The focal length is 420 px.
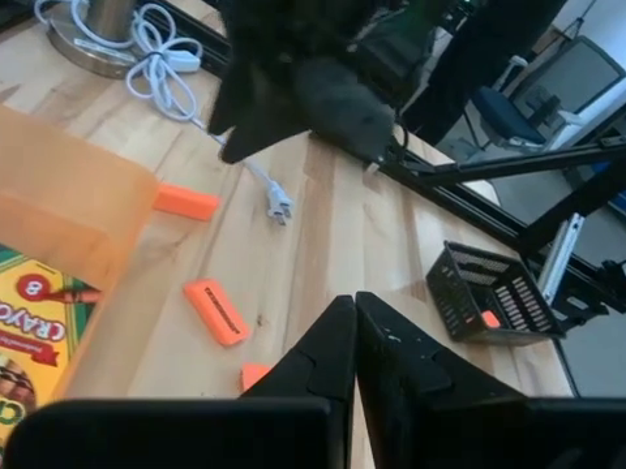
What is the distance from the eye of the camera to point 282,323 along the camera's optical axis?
35.0 centimetres

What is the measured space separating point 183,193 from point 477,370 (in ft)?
1.073

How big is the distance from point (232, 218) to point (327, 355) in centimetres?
33.7

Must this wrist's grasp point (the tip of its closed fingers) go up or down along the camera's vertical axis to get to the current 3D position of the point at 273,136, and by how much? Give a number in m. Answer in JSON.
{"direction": "up", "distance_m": 0.084}

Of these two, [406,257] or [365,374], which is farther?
[406,257]

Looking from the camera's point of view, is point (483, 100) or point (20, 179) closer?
point (20, 179)

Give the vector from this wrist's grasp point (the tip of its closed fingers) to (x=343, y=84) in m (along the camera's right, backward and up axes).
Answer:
(0.003, -0.087, 0.090)

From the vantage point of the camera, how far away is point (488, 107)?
2746mm

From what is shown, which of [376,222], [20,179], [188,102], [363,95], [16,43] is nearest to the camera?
[363,95]

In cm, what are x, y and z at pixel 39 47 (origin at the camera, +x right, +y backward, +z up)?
(-26.3, -40.7, 18.0)

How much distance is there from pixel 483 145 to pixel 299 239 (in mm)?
2929

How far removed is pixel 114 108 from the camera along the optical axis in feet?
1.338

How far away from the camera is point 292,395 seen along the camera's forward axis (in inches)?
2.29

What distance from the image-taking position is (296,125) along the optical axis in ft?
0.900

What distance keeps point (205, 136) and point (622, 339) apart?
9.789 feet

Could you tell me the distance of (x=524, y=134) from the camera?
2685 mm

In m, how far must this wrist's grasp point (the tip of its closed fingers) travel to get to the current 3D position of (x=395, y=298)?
0.352

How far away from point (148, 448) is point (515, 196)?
3.280 metres

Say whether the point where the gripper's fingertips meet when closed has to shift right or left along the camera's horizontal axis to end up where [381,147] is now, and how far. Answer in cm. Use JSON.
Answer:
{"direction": "right", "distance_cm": 2.6}

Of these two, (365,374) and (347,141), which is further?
(347,141)

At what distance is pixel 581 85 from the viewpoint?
2718 millimetres

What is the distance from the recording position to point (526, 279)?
0.534m

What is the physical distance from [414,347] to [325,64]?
0.525 ft

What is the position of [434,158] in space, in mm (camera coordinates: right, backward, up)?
(214, -738, 133)

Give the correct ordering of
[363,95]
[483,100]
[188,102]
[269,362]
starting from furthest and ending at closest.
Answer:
[483,100] → [188,102] → [269,362] → [363,95]

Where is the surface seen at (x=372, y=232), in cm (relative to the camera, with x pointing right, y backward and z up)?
(7.1, -50.4, 0.2)

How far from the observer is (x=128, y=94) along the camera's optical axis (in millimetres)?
432
